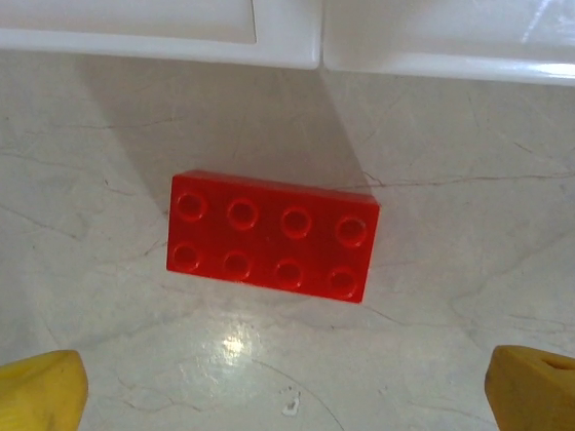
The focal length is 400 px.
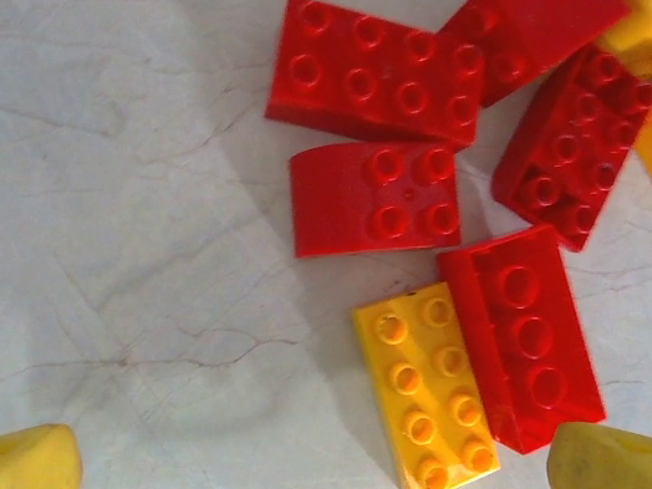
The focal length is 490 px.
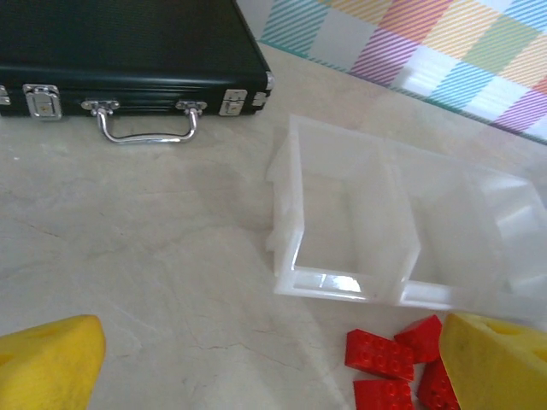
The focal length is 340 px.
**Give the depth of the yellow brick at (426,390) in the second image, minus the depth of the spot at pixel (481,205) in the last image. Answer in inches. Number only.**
-9.4

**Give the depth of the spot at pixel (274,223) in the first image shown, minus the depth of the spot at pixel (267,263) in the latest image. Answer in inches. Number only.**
-8.8

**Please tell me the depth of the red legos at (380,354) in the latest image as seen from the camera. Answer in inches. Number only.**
12.3

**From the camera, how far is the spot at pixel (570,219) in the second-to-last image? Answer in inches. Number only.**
6.1

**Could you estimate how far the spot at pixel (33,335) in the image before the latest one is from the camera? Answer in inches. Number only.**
5.3

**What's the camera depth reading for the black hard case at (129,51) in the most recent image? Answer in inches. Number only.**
13.5

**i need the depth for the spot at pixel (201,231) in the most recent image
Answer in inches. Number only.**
13.3

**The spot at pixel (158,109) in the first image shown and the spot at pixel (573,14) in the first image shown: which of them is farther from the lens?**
spot at pixel (158,109) in the first image shown

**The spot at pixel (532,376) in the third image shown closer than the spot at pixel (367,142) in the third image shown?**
Yes.

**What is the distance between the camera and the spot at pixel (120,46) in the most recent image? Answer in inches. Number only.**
13.5

